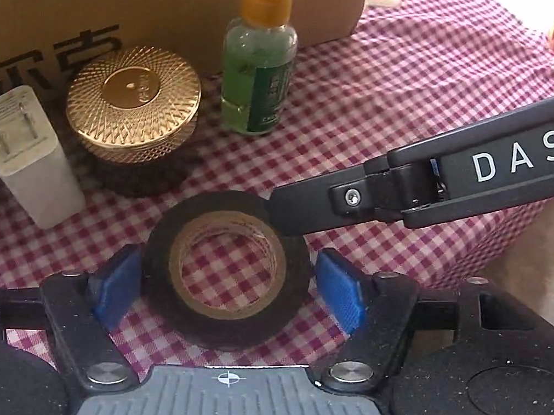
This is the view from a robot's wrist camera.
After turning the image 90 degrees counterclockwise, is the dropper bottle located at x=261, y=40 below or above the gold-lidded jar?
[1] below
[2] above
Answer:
[2] above
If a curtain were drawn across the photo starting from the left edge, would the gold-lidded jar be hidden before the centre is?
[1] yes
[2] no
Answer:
[1] yes
